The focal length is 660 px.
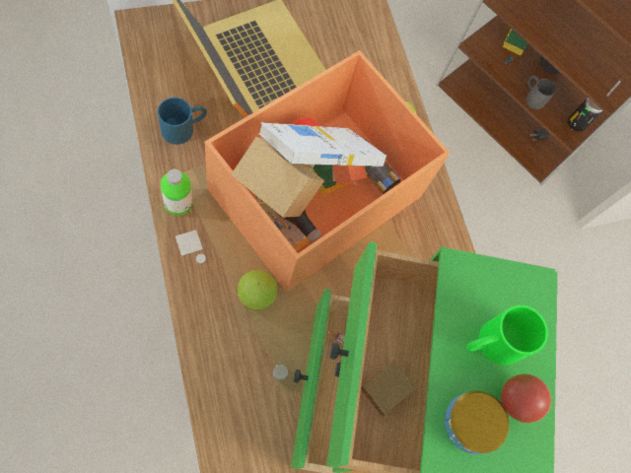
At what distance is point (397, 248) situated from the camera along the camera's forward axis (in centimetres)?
150.4

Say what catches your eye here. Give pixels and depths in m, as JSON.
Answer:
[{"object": "box", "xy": [276, 178], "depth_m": 1.243}, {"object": "can", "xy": [476, 422], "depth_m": 0.916}]

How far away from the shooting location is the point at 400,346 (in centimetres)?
112.0

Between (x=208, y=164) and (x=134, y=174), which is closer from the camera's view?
(x=208, y=164)

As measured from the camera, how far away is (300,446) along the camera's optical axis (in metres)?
1.194

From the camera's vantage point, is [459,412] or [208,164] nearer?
[459,412]

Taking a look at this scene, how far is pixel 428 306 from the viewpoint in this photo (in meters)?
1.152

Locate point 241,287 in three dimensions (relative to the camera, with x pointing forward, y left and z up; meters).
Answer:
(1.362, 0.154, -0.105)

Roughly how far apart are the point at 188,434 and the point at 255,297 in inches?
34.06

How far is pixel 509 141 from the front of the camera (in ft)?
8.315

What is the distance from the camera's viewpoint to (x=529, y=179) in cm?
249.9

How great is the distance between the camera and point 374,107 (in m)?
1.489

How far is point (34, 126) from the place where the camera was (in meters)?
2.313

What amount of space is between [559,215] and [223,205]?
149.9cm

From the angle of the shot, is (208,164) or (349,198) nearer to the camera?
(208,164)

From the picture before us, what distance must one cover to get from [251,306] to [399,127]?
50.6 cm

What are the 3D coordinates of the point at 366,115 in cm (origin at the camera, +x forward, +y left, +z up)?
(153.8, -11.9, 28.2)

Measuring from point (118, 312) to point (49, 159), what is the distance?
23.97 inches
